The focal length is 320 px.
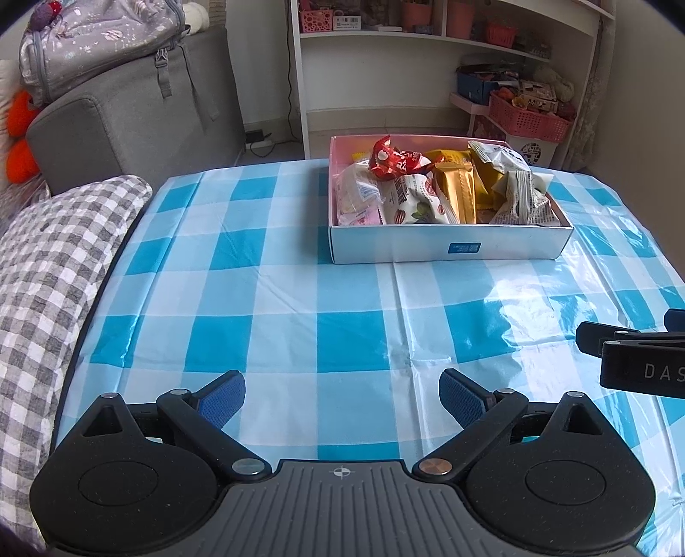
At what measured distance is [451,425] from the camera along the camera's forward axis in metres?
0.205

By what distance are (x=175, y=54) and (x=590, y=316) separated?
2.661 feet

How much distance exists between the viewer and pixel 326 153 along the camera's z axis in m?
1.074

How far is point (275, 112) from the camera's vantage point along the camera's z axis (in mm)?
1078

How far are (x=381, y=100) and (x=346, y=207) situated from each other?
112.9cm

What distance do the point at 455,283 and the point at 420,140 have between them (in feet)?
0.736

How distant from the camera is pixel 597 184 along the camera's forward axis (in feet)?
1.357

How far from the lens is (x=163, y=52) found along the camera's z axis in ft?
1.257

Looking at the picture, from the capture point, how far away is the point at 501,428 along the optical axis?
7.2 centimetres

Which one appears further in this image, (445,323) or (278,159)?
(278,159)

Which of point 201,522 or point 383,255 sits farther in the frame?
point 383,255

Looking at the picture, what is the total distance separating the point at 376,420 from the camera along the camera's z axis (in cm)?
21.2

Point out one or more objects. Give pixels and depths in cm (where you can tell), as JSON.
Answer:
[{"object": "snack box", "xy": [449, 246], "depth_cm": 28.3}, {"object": "shelves", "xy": [406, 37]}]

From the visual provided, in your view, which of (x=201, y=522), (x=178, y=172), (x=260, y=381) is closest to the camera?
(x=201, y=522)

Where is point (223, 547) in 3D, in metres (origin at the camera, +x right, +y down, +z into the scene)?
(-0.019, 0.041, 0.037)

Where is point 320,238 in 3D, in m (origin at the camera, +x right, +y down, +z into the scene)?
(-0.024, -0.060, 0.325)

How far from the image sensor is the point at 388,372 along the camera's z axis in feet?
0.770

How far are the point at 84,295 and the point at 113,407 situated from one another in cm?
26.7
